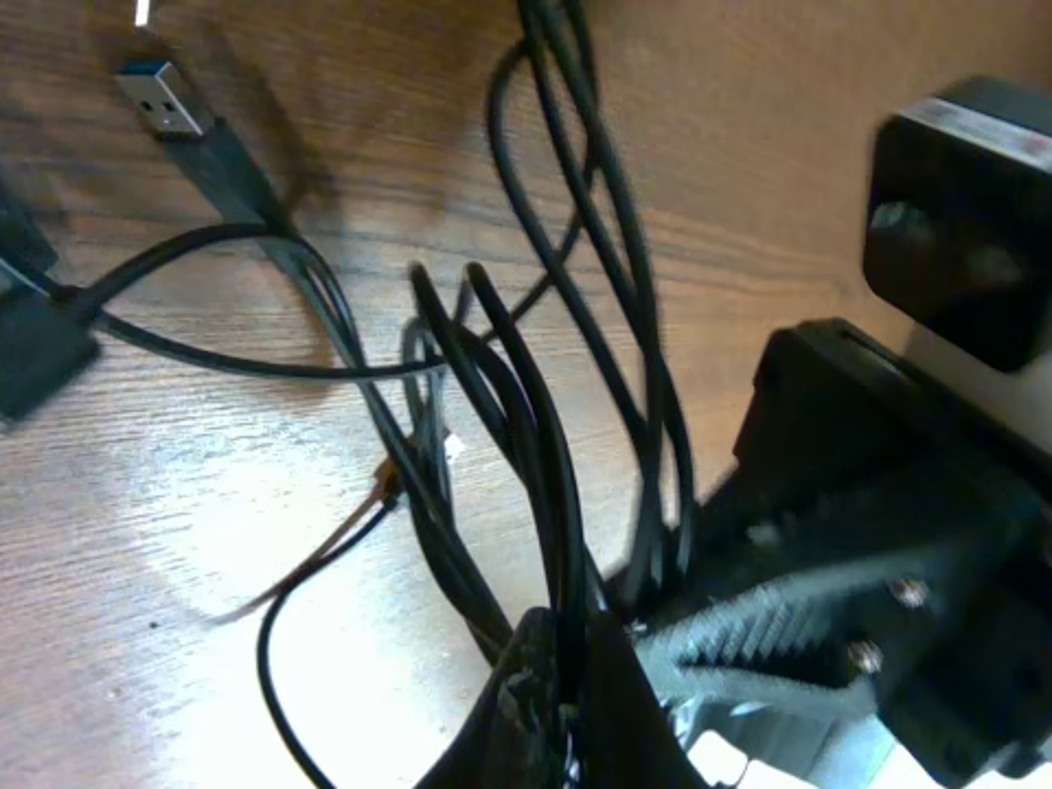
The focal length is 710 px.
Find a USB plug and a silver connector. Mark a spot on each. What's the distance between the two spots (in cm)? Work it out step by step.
USB plug: pixel (7, 358), depth ≈ 13.4 cm
Silver connector: pixel (154, 84), depth ≈ 13.1 cm
Offset across the image ≈ 5.9 cm
Depth offset = 13.4 − 13.1 = 0.3 cm
Distance = √(offset across the image² + depth offset²) = √(5.9² + 0.3²) = 5.9 cm
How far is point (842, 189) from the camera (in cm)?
40.5
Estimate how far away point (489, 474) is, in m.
0.276
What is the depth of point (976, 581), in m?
0.143
